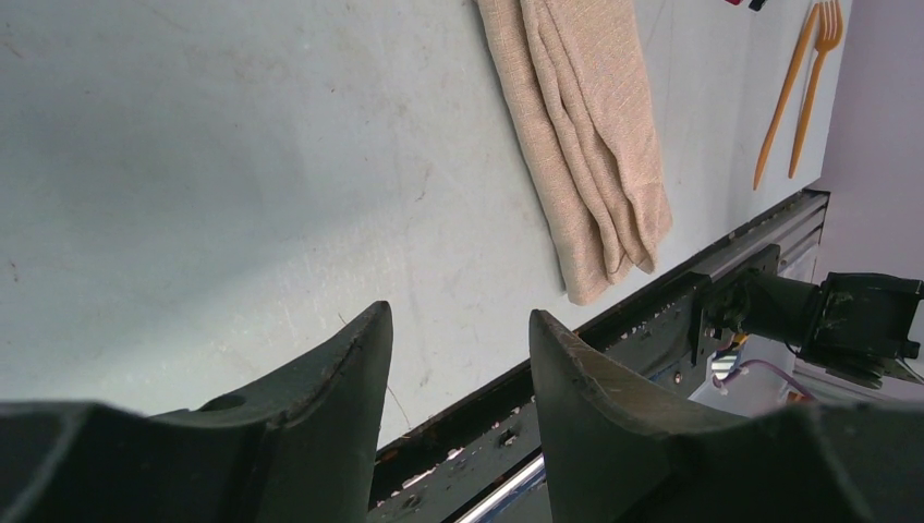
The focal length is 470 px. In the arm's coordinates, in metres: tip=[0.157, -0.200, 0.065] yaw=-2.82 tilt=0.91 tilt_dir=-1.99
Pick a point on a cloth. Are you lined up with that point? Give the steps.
Cloth: at (562, 43)
Spot straight below the gripper: (365, 279)
Error right in the picture: about 0.099 m
Error up in the picture: about 0.099 m
Picture right, in the arm's axes = (cos(yaw), sin(yaw)) = (cos(-2.82), sin(-2.82)) = (-0.949, -0.316)
Picture up, in the arm's axes = (-sin(yaw), cos(yaw)) = (0.316, -0.949)
Move = error right * picture right + error up * picture up = 0.099 * (-0.949, -0.316) + 0.099 * (0.316, -0.949) = (-0.063, -0.125) m
Target = tip + move = (0.157, -0.200) + (-0.063, -0.125) = (0.094, -0.325) m
Length of the move = sqrt((-0.063)^2 + (-0.125)^2) = 0.140 m
Lined up (within 0.02 m)? 0.140 >= 0.02, so no
